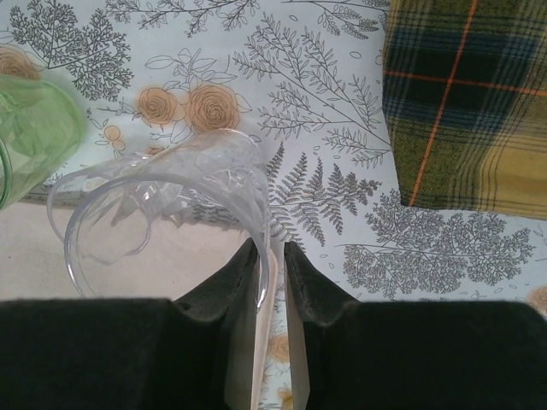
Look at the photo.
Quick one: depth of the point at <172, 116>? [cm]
24.7 cm
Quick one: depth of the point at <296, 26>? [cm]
21.8 cm
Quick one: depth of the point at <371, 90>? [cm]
23.2 cm
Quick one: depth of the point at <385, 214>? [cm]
27.1 cm
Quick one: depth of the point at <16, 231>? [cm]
29.3 cm
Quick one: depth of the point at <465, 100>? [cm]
19.0 cm
